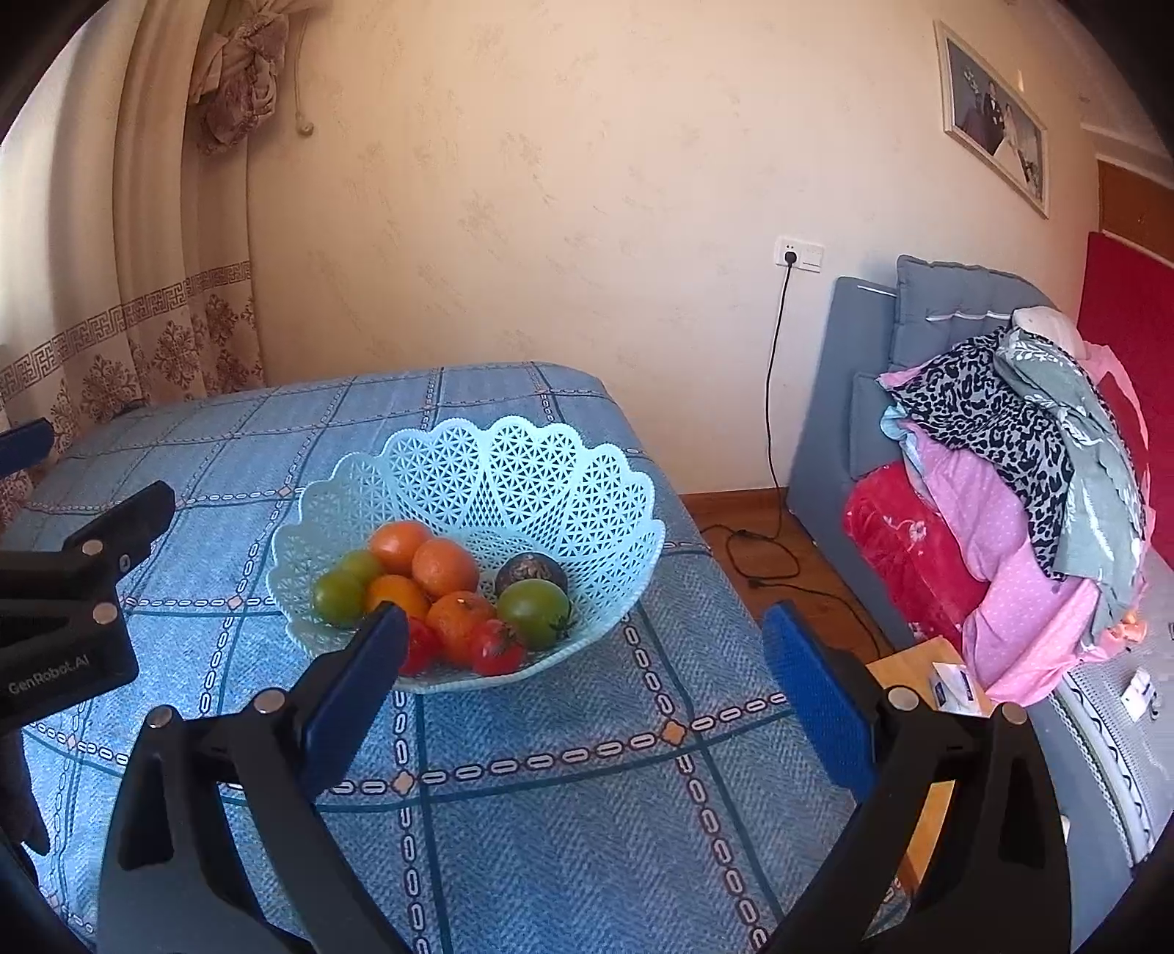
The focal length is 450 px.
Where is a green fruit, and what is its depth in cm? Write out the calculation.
Pixel: (536, 607)
Edges: (511, 584), (559, 635)
Size in the image = √((559 − 511)² + (635 − 584)²) = 70 px
True size ≈ 3.2 cm
Distance from the camera = focal length × true size ÷ size in the image = 450 × 3.2 ÷ 70 = 20.6 cm
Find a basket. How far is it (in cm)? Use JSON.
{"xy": [511, 488], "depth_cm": 31.4}
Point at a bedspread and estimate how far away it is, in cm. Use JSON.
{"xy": [642, 796], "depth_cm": 15.8}
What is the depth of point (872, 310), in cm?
113.0
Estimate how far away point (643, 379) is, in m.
1.259
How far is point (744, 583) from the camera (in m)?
1.280
